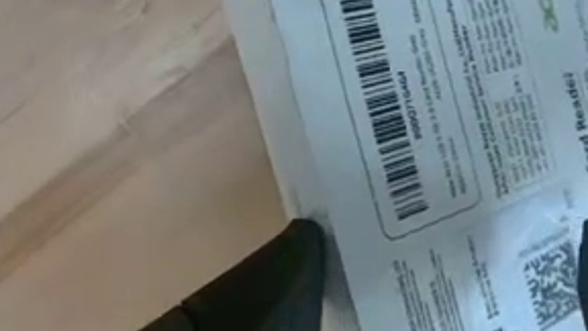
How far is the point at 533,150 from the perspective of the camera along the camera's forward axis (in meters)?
0.12

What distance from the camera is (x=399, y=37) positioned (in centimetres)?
11.3

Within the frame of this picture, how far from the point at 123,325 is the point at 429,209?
7.3 cm

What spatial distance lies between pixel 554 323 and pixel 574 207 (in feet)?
0.08

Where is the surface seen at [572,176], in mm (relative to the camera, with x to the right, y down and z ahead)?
(56, 2, 127)

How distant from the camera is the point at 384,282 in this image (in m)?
0.11

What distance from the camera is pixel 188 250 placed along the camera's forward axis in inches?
5.92

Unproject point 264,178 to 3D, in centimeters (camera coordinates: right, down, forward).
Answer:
(-0.6, 0.3, 15.2)

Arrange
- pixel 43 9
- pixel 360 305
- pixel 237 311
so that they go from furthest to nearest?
pixel 43 9 → pixel 360 305 → pixel 237 311

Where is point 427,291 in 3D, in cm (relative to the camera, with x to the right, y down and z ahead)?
(2.4, 2.2, 11.5)

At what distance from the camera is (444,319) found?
0.12 m

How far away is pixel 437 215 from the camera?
0.12m

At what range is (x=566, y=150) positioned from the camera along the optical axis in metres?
0.13

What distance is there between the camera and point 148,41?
5.89 inches

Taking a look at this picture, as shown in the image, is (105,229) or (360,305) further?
(105,229)

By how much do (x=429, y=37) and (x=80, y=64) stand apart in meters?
0.08

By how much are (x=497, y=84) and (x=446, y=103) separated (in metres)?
0.01

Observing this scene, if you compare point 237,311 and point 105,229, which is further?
point 105,229

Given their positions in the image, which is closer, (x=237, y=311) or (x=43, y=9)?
(x=237, y=311)

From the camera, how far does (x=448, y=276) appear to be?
0.384 ft

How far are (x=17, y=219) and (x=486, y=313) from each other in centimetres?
9.7

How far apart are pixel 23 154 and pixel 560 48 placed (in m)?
0.11

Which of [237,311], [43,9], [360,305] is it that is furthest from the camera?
[43,9]
